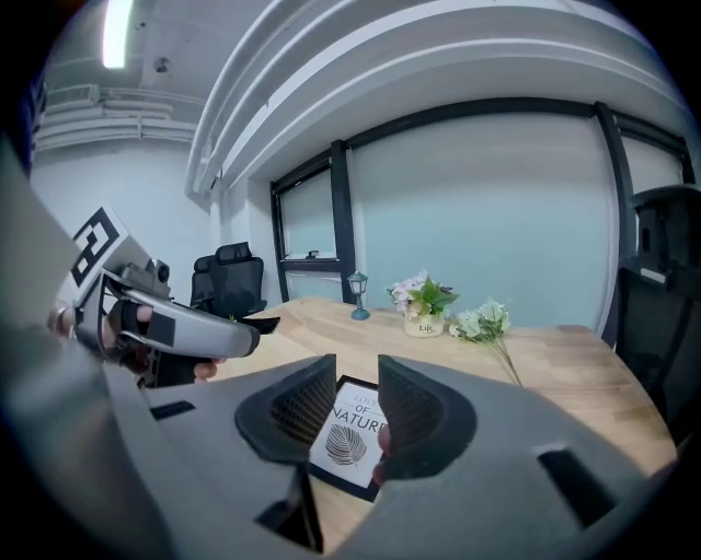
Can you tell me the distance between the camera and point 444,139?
0.685m

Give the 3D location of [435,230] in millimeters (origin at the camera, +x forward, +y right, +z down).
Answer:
(842, 451, -250)

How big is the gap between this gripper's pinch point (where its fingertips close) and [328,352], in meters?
0.377

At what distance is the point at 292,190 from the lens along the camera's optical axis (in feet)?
4.698

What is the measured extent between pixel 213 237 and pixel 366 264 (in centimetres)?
194.2

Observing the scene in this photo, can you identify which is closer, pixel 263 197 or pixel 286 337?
pixel 286 337

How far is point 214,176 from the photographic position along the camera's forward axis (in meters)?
1.321

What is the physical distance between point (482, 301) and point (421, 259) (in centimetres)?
41.5

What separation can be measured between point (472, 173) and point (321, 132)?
92.4 cm

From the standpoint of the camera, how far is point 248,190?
1.346 metres

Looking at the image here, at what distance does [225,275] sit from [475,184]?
6.189 feet

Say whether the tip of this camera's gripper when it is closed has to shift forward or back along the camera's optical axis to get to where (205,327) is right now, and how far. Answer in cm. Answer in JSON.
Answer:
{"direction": "back", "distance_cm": 2.3}

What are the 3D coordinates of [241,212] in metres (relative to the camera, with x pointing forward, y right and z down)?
(1.496, -1.192, -0.666)

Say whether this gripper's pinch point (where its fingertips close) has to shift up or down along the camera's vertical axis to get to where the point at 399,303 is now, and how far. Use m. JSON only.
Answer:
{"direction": "down", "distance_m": 0.032}

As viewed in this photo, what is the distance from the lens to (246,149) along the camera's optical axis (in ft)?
3.616

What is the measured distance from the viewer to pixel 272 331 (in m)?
0.564

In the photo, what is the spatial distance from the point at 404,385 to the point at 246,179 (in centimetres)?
191.8

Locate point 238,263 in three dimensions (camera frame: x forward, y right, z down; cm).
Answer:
(126.3, -100.4, -10.6)

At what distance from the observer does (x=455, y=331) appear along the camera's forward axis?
0.432 meters

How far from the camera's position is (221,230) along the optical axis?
1667 millimetres

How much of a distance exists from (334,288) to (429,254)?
0.779m

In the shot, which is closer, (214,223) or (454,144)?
(454,144)

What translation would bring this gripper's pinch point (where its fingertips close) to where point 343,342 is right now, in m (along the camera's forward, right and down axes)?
(0.378, -0.025, 0.155)

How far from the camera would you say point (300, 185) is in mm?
1354

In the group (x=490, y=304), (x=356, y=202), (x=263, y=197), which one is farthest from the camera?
(x=263, y=197)

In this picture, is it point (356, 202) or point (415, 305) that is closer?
point (415, 305)

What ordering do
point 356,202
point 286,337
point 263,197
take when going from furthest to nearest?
point 263,197 → point 356,202 → point 286,337
